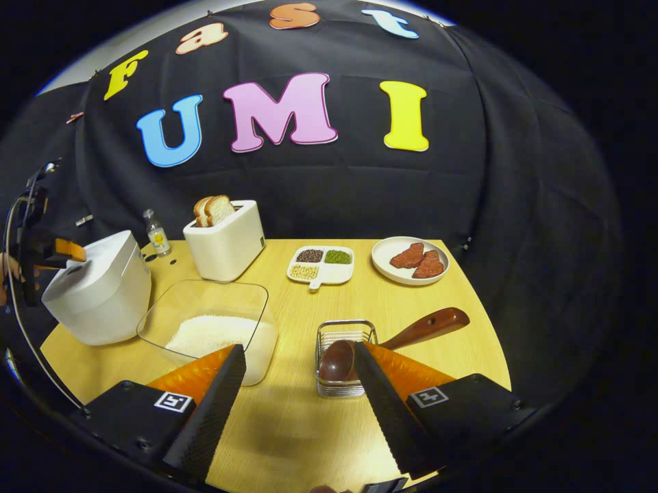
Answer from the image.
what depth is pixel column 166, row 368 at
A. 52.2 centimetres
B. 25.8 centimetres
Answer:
B
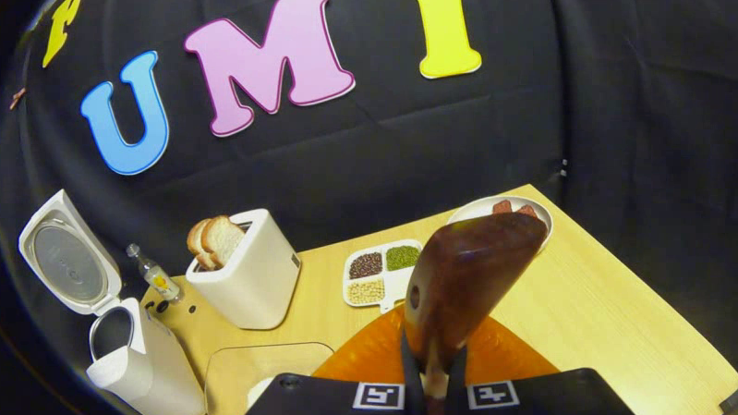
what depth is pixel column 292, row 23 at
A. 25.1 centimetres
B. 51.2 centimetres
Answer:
B
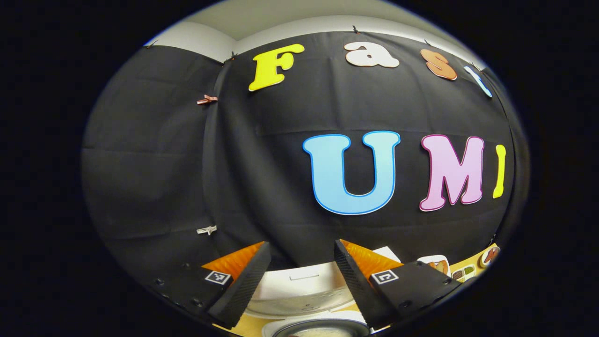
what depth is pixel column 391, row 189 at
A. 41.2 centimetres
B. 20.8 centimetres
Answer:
A
